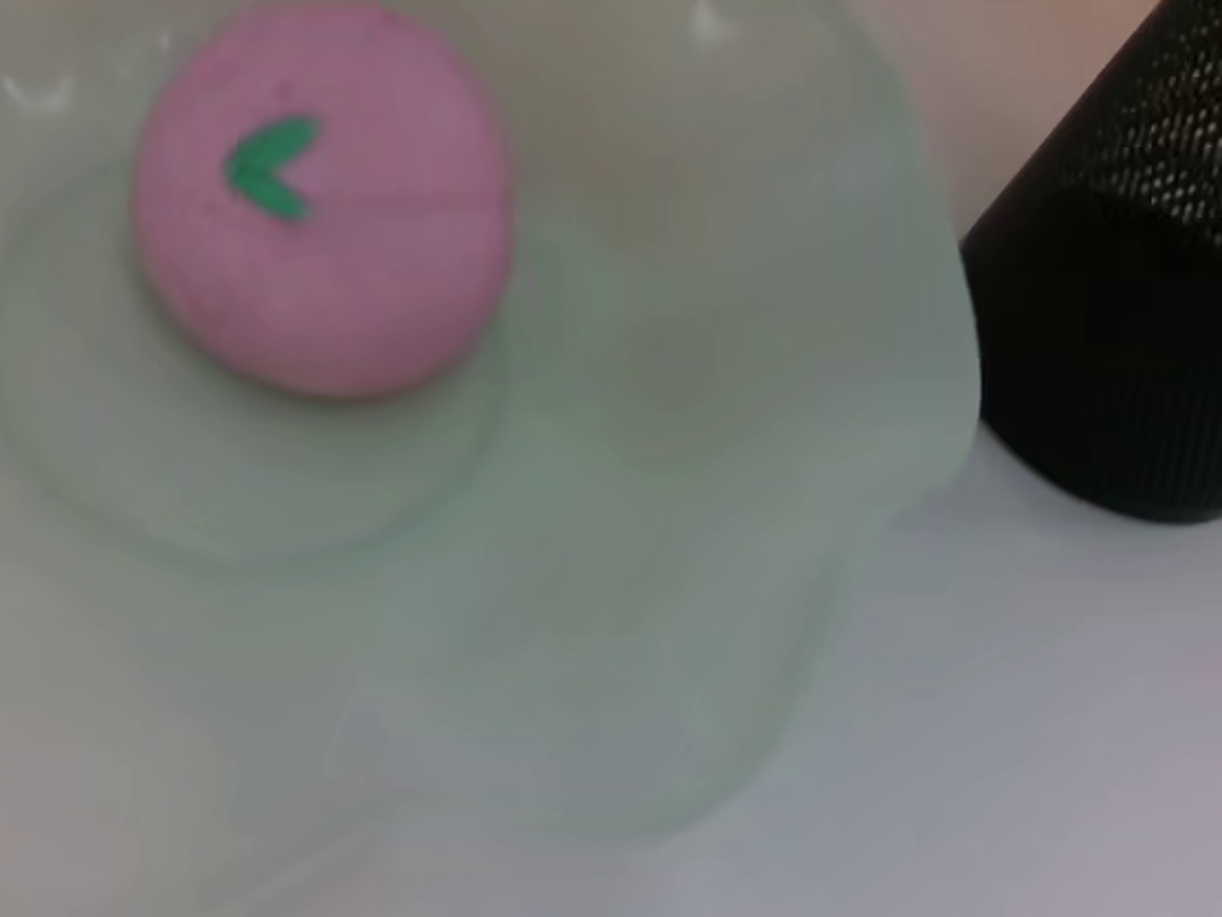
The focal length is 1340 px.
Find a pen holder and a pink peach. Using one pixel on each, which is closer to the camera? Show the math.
Pen holder: pixel (1113, 333), depth ≈ 23.5 cm
Pink peach: pixel (324, 188), depth ≈ 20.7 cm
Comparison: 20.7 < 23.5
Closer to the camera: pink peach
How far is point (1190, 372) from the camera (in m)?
0.231
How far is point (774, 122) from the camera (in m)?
0.240
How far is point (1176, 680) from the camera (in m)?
0.252
